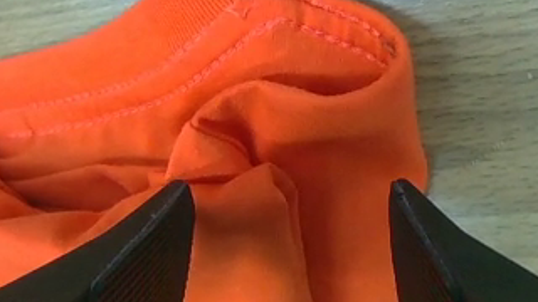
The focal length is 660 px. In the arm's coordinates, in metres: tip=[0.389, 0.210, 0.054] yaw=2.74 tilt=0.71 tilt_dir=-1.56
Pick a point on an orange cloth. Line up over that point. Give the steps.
Orange cloth: pixel (26, 156)
Where the gripper would land: (318, 166)
Error right in the picture ≈ -0.098 m
Error up in the picture ≈ -0.007 m
Picture right, in the arm's axes = (cos(yaw), sin(yaw)) = (cos(2.74), sin(2.74)) = (-0.920, 0.391)
Picture up, in the arm's axes = (-sin(yaw), cos(yaw)) = (-0.391, -0.920)
Move = error right × picture right + error up × picture up = -0.098 × (-0.920, 0.391) + (-0.007) × (-0.391, -0.920) = (0.093, -0.032) m
Target = tip + move = (0.389, 0.210) + (0.093, -0.032) = (0.482, 0.178) m
Length of the move = √(0.093² + (-0.032)²) = 0.098 m
Already lined up (within 0.02 m)? 0.098 ≥ 0.02, so no
